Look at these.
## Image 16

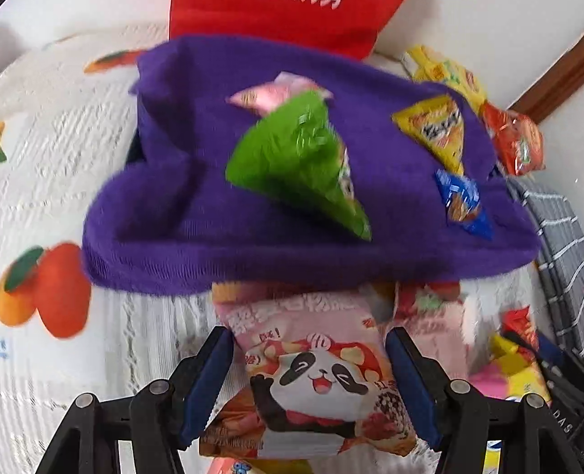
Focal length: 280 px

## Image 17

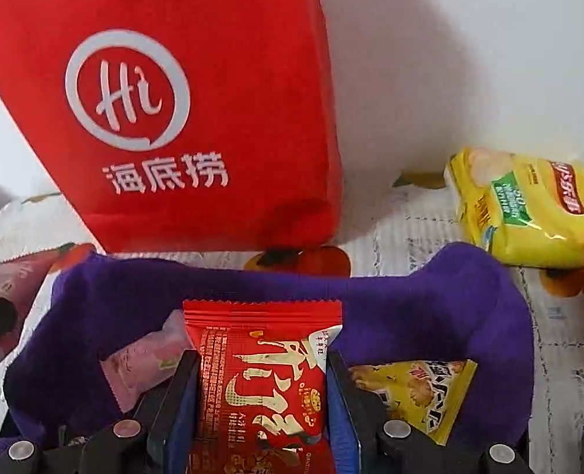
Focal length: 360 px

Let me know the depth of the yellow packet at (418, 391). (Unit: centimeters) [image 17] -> approximately 15.2 cm
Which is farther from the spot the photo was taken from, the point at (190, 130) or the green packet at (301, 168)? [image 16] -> the point at (190, 130)
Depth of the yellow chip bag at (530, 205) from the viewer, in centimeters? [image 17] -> approximately 22.8 cm
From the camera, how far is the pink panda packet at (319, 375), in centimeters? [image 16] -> approximately 9.3 cm
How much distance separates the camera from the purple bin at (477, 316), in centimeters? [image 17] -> approximately 19.1 cm
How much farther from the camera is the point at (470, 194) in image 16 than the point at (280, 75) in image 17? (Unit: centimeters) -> 3.4 cm
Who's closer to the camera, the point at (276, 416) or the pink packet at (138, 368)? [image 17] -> the point at (276, 416)
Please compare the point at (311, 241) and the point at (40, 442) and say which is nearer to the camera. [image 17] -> the point at (40, 442)
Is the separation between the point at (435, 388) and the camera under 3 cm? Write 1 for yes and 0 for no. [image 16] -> 0
